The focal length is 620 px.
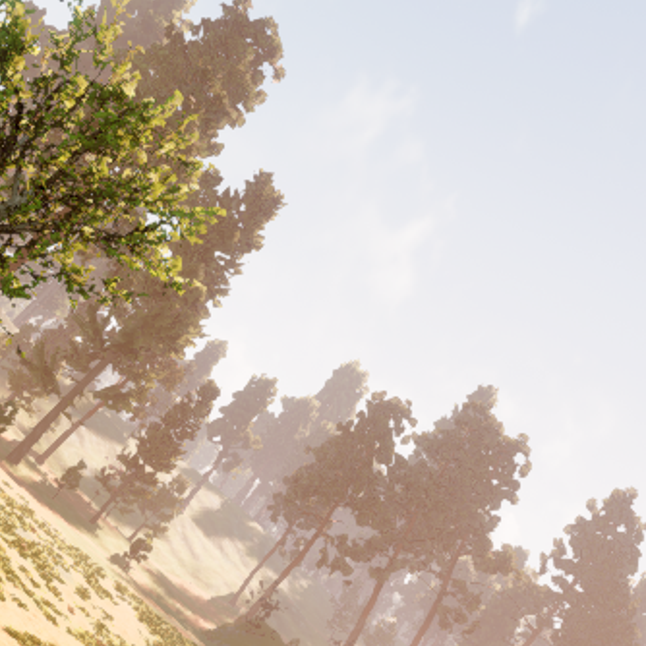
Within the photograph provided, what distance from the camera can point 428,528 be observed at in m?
65.6

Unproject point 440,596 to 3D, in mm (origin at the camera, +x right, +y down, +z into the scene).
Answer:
(12624, 29643, 64571)

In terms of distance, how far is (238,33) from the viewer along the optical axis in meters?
60.0

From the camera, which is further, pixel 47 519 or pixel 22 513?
pixel 47 519

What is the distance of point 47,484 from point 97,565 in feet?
60.5

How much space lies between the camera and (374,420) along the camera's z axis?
66286 mm

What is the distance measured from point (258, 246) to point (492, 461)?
3843cm

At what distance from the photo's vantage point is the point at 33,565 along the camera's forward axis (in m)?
23.1

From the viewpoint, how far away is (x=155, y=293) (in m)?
50.2

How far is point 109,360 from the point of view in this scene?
50285 millimetres

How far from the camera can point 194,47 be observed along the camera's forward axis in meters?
55.2

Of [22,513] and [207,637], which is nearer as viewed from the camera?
[22,513]

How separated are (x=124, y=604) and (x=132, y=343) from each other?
21.7 meters

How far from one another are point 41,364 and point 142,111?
39124 millimetres

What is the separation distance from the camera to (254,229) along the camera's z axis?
55.7 m

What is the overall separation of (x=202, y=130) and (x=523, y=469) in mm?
50231

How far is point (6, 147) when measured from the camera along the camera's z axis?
34.4 feet

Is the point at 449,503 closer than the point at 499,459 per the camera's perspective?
Yes

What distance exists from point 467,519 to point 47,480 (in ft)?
143

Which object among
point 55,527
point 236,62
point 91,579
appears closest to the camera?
point 91,579

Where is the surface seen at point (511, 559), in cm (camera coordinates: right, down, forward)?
(2048, 2590, 6548)

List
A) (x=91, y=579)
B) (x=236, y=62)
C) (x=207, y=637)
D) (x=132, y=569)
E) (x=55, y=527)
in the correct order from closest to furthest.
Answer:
1. (x=91, y=579)
2. (x=55, y=527)
3. (x=207, y=637)
4. (x=132, y=569)
5. (x=236, y=62)

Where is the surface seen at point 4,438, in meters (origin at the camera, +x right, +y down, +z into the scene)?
(-27.34, 10.07, 52.24)
